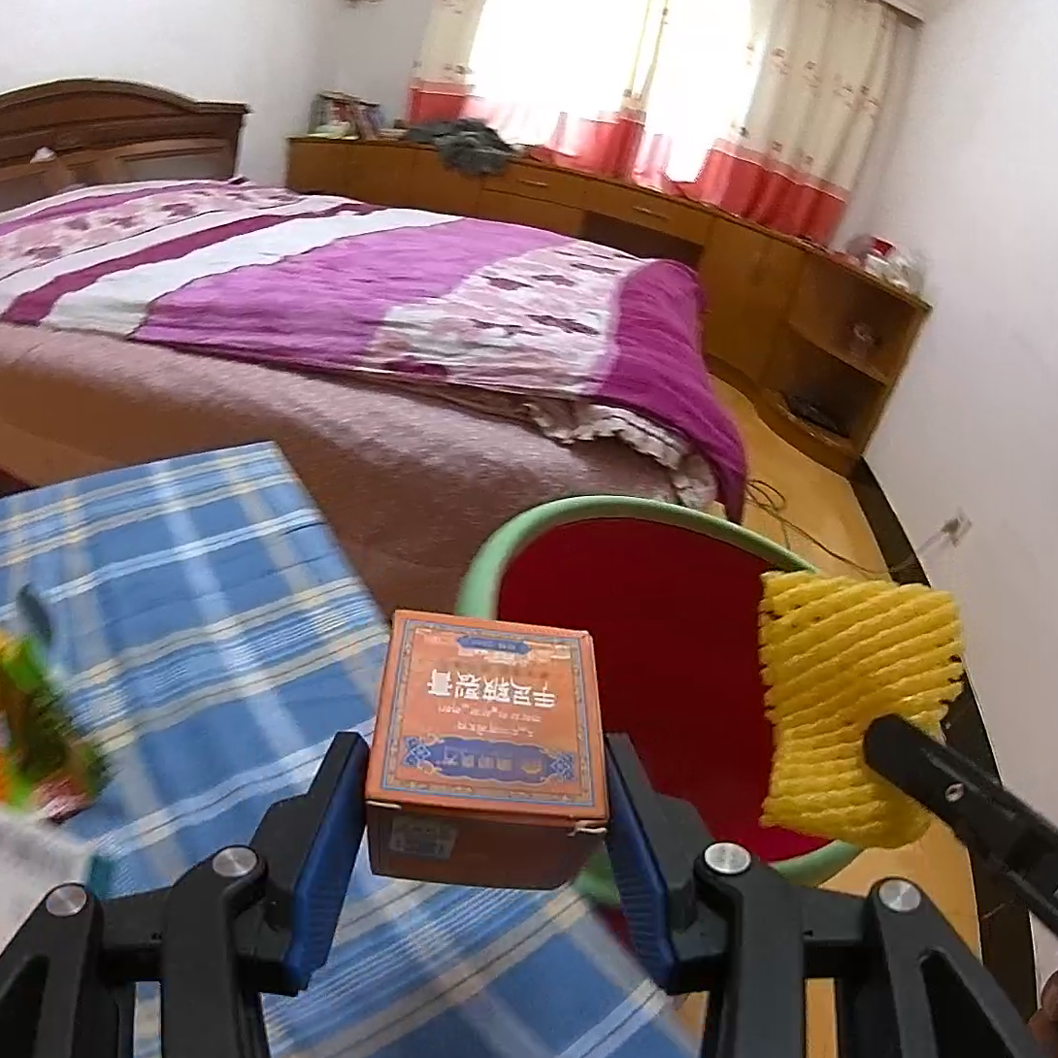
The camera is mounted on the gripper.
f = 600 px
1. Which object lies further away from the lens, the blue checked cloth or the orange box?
blue checked cloth
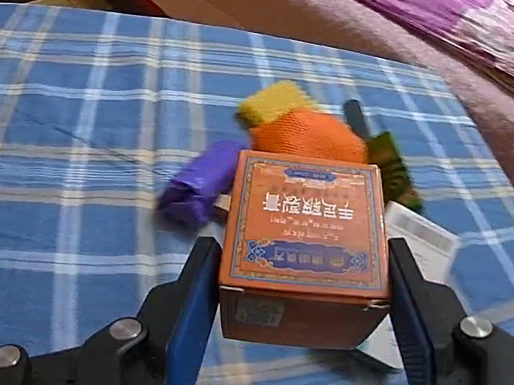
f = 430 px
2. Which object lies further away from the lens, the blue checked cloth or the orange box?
blue checked cloth
